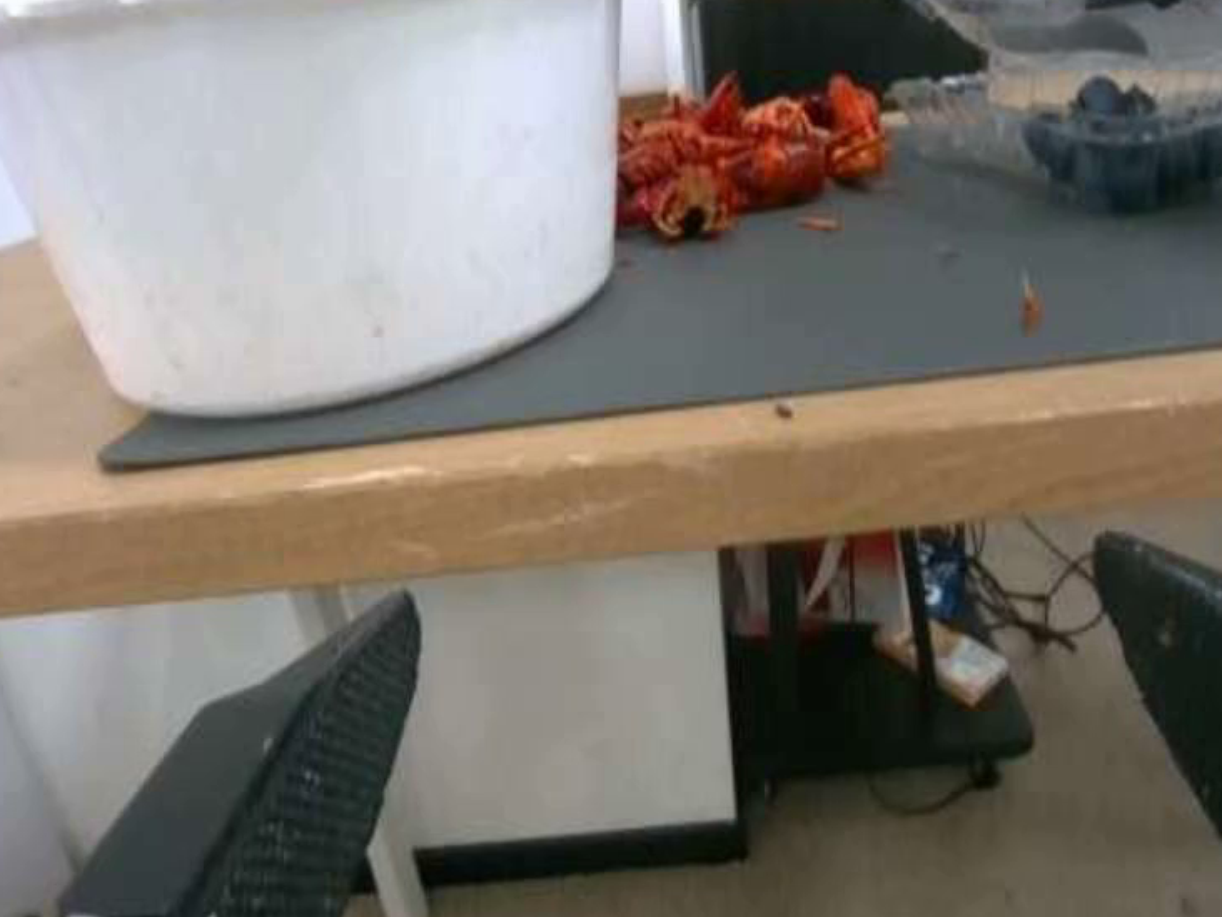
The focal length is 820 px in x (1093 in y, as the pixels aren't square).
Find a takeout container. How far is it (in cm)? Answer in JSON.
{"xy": [314, 174], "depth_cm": 21.4}
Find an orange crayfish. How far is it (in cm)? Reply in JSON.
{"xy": [715, 157], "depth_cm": 40.4}
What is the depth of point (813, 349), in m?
0.247
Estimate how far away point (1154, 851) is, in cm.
109.1
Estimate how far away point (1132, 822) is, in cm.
113.2
